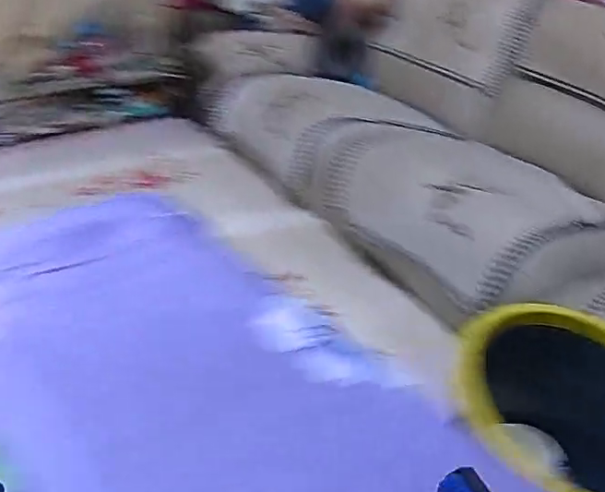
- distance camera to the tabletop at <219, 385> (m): 0.30
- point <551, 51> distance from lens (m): 1.57
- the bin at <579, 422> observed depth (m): 0.50
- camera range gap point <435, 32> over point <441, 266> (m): 0.74
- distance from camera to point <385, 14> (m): 2.20
